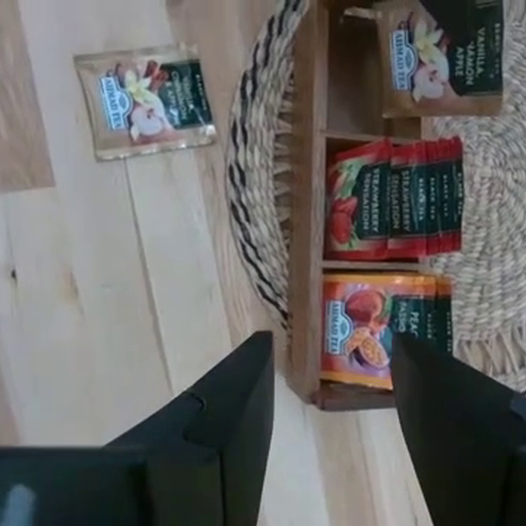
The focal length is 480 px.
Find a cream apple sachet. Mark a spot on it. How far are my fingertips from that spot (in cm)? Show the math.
Where the fingertips would meet: pixel (333, 346), depth: about 10.9 cm
Cream apple sachet: pixel (145, 82), depth: about 29.9 cm
Forward = object depth - fingertip depth = 29.9 - 10.9 = 19.0 cm
Right of the fingertips: about -10.0 cm
Down from the fingertips: about -13.4 cm
Distance = sqrt(forward^2 + right^2 + down^2) = sqrt(19.0^2 + (-10.0)^2 + (-13.4)^2) = 25.3 cm
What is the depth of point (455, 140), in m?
0.274
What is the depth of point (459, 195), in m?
0.272
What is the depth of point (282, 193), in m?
0.322
